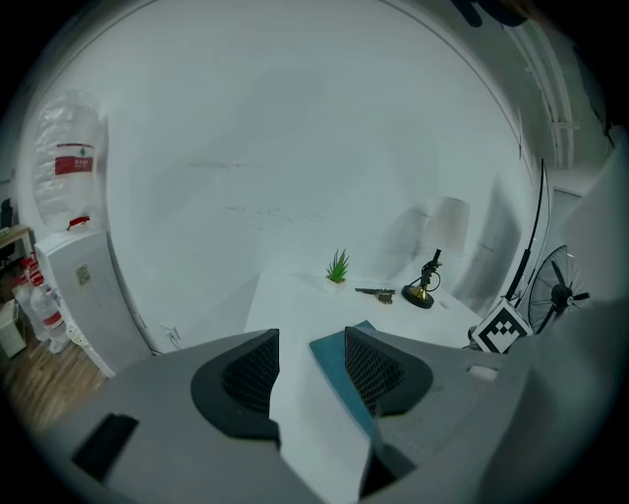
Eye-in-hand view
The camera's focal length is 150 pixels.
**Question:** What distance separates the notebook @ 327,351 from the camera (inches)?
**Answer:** 9.9

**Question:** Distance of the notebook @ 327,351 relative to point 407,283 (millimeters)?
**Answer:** 515

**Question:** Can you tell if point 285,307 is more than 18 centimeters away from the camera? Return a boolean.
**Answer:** true

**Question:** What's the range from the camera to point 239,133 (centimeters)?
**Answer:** 30.7

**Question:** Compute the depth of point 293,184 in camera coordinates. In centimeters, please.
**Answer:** 38.2

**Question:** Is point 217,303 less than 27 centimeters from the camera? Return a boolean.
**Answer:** false

